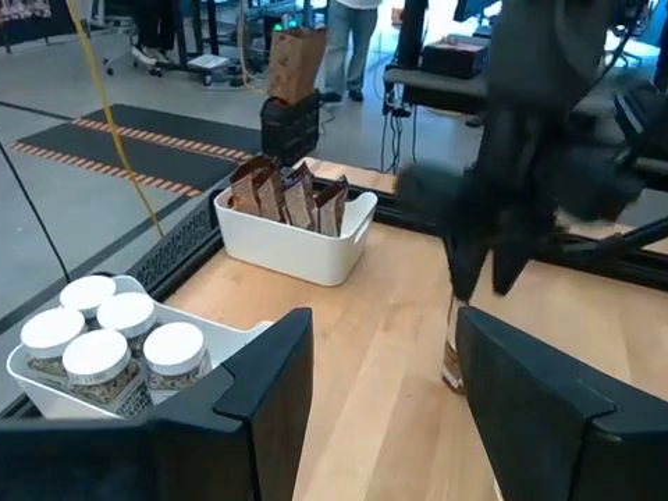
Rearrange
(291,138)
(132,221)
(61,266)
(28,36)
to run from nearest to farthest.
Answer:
(61,266) < (132,221) < (291,138) < (28,36)

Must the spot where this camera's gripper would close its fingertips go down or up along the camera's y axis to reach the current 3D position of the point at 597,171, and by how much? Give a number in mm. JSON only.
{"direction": "up", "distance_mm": 70}

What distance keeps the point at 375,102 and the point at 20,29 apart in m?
3.916

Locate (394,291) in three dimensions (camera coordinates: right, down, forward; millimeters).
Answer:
(80, 54, 591)

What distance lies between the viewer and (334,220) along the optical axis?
566mm

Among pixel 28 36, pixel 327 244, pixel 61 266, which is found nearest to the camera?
pixel 327 244

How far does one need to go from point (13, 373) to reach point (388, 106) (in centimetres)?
92.4

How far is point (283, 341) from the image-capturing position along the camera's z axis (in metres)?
0.085

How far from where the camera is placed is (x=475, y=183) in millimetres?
291

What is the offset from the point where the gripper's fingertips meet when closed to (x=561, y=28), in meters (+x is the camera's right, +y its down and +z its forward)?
(0.108, -0.136, 0.125)

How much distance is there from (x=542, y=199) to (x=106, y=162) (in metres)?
2.970

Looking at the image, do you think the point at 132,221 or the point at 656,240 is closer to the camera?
the point at 656,240

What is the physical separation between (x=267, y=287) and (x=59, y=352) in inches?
10.69

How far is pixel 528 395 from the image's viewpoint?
7.1cm

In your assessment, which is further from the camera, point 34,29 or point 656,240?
point 34,29

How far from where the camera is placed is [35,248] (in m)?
2.022

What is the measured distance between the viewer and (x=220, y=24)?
474.3 cm

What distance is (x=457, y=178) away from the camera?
29.1cm

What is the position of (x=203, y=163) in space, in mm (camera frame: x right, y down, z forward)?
(-818, -546, 2849)

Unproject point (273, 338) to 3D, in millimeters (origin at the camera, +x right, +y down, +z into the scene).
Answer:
(-12, 17, 86)

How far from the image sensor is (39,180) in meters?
2.565

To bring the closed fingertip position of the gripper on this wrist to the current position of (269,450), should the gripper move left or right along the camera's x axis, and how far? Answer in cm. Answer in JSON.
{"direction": "left", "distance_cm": 2.1}

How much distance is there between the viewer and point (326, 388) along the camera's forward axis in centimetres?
45.7

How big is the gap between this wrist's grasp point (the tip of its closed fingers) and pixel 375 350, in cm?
40.7

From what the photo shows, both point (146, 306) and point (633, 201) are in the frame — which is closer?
point (633, 201)

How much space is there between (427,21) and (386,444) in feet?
2.871

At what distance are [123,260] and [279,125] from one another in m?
1.124
